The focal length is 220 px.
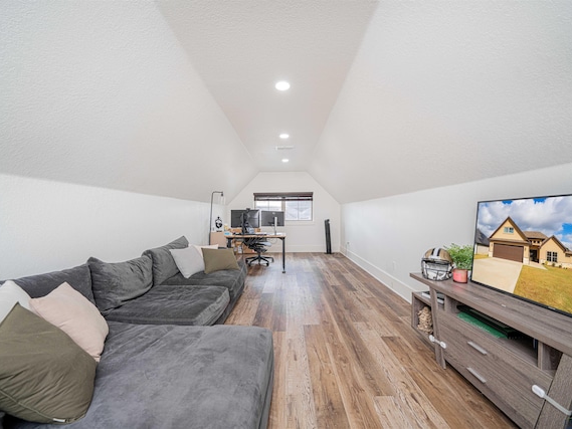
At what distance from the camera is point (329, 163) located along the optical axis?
4.48 metres

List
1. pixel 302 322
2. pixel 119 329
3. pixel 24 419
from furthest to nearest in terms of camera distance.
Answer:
1. pixel 302 322
2. pixel 119 329
3. pixel 24 419

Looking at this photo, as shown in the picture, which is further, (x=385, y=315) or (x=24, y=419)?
(x=385, y=315)

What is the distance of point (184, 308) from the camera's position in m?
1.84

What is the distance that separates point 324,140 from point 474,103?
8.14 feet

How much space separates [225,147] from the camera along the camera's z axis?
12.0ft

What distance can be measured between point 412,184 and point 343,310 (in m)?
1.81

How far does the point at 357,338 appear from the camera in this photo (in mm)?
2154

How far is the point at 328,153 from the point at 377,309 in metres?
2.69

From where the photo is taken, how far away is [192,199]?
14.6ft

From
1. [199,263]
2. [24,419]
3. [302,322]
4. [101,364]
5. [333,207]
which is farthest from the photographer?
[333,207]

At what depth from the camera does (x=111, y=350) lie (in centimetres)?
129

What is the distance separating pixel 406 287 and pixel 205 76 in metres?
3.46

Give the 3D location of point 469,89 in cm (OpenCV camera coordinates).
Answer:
(114, -77, 137)

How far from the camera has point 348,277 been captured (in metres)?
4.16

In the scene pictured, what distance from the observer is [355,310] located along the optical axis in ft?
8.99

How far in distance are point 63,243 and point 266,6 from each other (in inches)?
96.5

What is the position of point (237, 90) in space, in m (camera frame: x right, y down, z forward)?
(-0.51, -1.32, 2.38)

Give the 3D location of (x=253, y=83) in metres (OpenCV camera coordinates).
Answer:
(-0.32, -1.32, 2.25)

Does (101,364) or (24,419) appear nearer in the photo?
(24,419)

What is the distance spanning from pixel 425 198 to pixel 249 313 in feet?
8.44

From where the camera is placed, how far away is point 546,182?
1492 millimetres

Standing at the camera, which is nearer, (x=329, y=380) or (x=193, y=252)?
(x=329, y=380)
